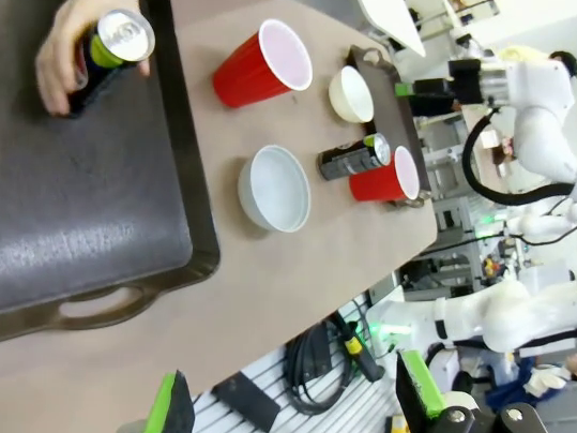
### How wide should I open the fingers to get around the can near (x=363, y=155)? Measure in cm.
4.6 cm.

### how far between the bowl near (x=272, y=180) and the can near (x=363, y=155)
Measure in cm.
14.4 cm.

